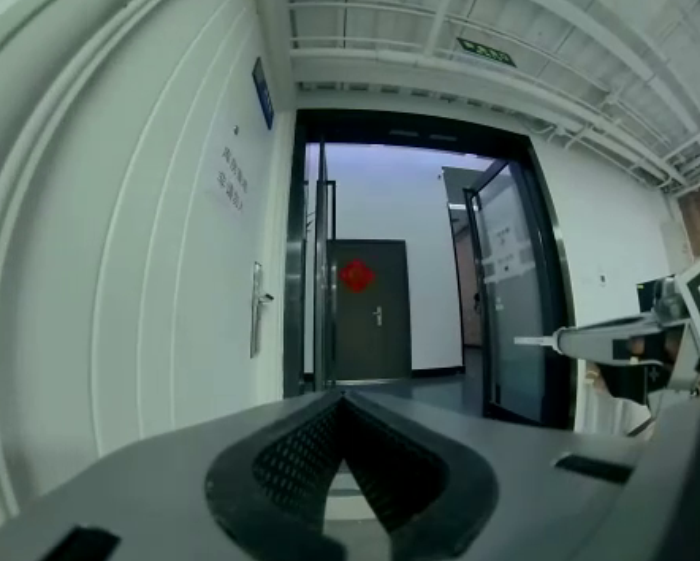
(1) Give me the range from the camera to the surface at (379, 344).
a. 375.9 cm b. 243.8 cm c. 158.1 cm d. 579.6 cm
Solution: a. 375.9 cm
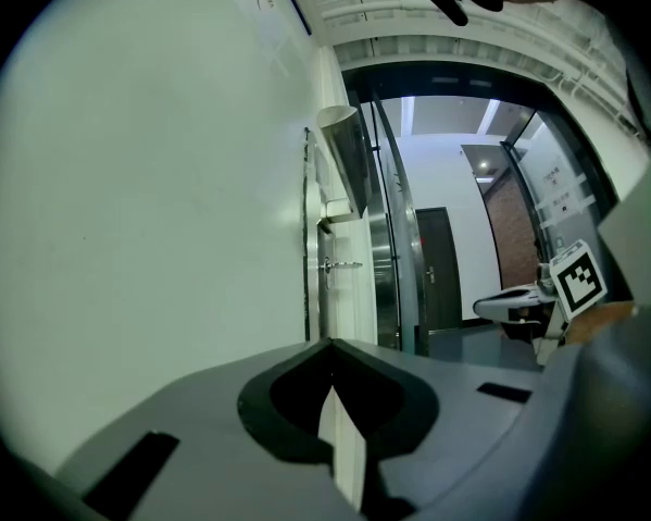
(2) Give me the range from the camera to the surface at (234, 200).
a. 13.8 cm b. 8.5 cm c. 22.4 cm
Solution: b. 8.5 cm
